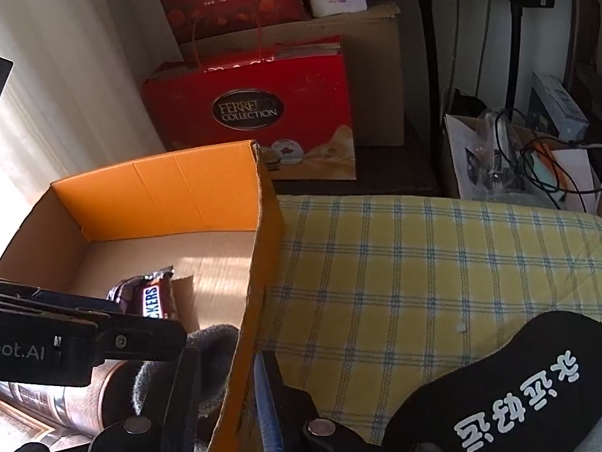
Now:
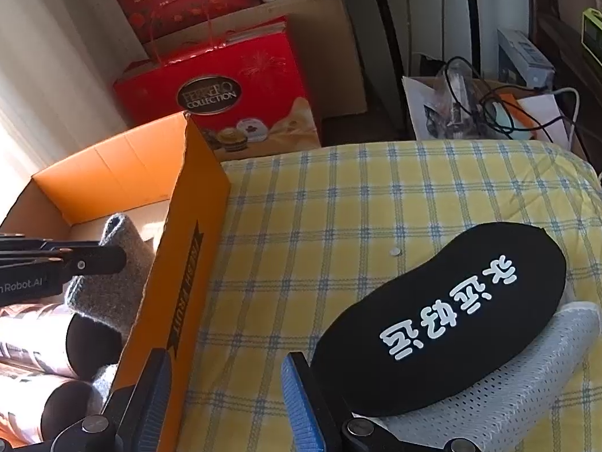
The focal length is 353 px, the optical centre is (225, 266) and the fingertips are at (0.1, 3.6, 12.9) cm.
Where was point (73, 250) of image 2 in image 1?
[109, 317]
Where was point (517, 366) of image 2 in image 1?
out of view
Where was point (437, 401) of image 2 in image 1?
out of view
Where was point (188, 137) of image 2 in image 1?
[261, 178]
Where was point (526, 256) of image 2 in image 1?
[588, 353]
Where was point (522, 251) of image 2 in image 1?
[584, 347]
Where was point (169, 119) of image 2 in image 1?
[232, 147]
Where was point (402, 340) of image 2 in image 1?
[475, 433]
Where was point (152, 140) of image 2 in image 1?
[207, 168]
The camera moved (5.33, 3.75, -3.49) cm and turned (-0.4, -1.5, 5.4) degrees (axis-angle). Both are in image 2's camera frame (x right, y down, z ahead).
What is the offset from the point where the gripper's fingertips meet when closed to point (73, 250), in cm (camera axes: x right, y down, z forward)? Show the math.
Match in image 1: (109, 317)
Lens distortion: small
With the camera's turn undone = (109, 317) rotated by (0.4, 1.5, -5.4) degrees = (124, 324)
Disparity in y = 324 - 250 = 74 px
Pixels from centre = 324 - 266 = 58 px
Depth = (focal length × move down - pixels from centre × move ahead) / disparity = (353 × 3.75 - 58 × (-3.49)) / 74 = (1323.75 - (-202.42)) / 74 = 1526.17 / 74 = 20.6 cm
Right of the camera ≈ -9.5 cm
Down from the camera ≈ -1.0 cm
From the fingertips = (right, down, depth) - fingertips = (-9.5, -1.0, 20.6) - (0.1, 3.6, 12.9) = (-9.6, -4.6, 7.7) cm
Would closing now pinch that exact spot? no
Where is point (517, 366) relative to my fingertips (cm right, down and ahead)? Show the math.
Match in image 1: out of view, so can't triangulate
Depth by eye ≈ 13.0 cm
Right of the camera ≈ 15.1 cm
Down from the camera ≈ 5.2 cm
From the fingertips = (right, down, depth) - fingertips = (15.1, 5.2, 13.0) - (0.1, 3.6, 12.9) = (15.0, 1.6, 0.1) cm
Would closing now pinch that exact spot? no
